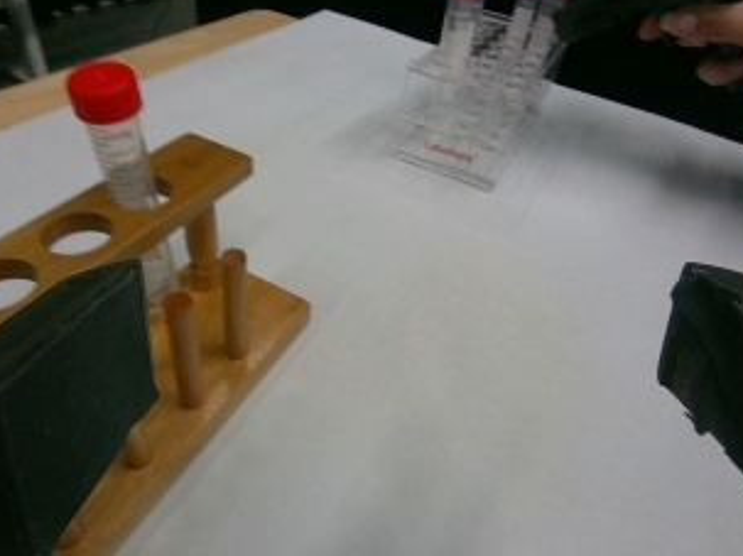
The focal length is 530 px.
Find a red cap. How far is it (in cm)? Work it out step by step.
Position in the image: (101, 84)
Edge pixels: (72, 100), (136, 84)
Size in pixels = sqrt((136 - 72)^2 + (100 - 84)^2) = 66 px
True size ≈ 1.9 cm
Depth = focal length * true size / size in pixels = 530 * 1.9 / 66 = 15.3 cm
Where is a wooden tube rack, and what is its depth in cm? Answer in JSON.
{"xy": [197, 170], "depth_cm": 21.3}
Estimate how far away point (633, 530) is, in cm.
20.8
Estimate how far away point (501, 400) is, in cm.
24.9
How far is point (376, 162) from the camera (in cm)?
39.6
